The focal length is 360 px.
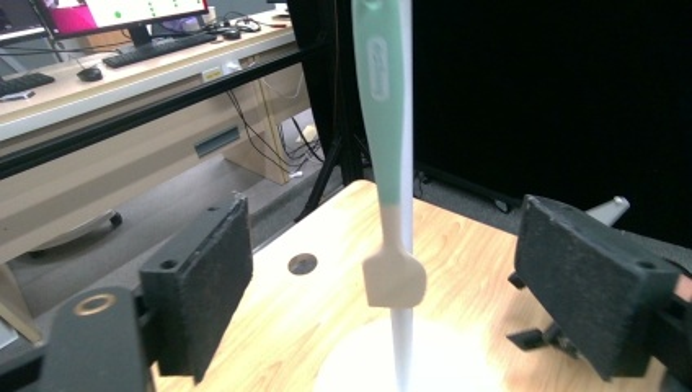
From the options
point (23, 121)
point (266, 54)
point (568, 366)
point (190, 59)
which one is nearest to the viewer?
point (568, 366)

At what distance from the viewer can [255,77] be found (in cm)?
122.5

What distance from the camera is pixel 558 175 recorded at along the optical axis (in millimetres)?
1270

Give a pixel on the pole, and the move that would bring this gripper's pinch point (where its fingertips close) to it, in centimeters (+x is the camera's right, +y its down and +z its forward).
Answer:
(400, 343), offset (4.0, 12.6, 20.6)

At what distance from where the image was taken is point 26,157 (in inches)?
32.19

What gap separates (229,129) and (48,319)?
3.352 feet

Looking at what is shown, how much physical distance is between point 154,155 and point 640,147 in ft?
5.487

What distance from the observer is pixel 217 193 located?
1935mm

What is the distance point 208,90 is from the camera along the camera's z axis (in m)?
1.104

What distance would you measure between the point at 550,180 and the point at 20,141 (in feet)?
5.741

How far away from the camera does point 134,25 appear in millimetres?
1481

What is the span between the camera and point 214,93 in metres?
1.133

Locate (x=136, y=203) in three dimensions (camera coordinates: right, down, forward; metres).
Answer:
(-1.162, 0.038, 1.949)

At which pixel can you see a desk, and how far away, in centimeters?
(123, 74), 125.8 centimeters

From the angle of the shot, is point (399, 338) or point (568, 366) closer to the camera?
point (399, 338)

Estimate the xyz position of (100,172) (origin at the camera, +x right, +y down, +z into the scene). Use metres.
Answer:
(-0.883, -0.086, 1.263)

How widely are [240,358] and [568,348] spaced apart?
382 mm

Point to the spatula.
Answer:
(384, 123)

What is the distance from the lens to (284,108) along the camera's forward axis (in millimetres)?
1782

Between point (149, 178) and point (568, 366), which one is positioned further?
point (149, 178)
